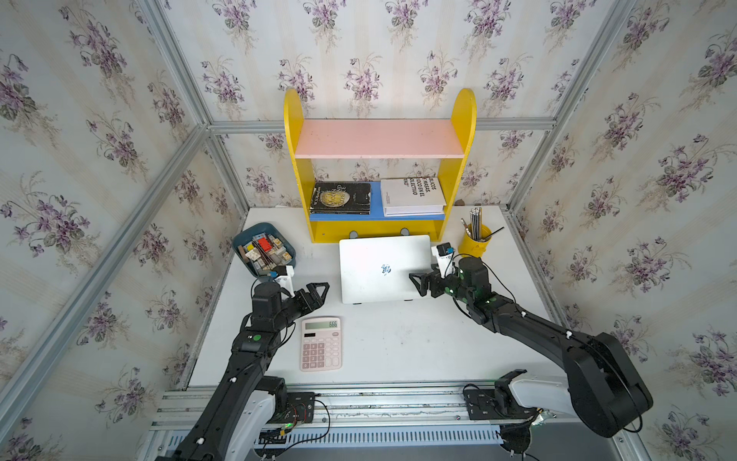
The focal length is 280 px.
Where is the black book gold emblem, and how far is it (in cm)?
(328, 198), 104.2 cm
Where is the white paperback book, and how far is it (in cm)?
(399, 197), 101.1 cm
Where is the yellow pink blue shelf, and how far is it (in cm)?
(311, 139), 85.5 cm
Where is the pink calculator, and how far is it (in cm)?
(321, 338), 84.4 cm
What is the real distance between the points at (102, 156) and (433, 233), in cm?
99.9
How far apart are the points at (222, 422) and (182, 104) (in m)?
0.872
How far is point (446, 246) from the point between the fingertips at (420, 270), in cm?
14.2
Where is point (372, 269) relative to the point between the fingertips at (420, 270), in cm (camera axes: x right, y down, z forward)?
-14.6, 0.5, 5.7
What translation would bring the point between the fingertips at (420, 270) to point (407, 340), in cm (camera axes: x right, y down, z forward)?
-4.0, 21.7, 0.1
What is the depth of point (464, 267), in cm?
67.7
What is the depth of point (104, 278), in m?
0.562
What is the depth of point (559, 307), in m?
0.993
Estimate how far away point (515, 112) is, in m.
0.966
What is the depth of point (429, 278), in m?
0.771
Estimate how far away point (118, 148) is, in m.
0.645
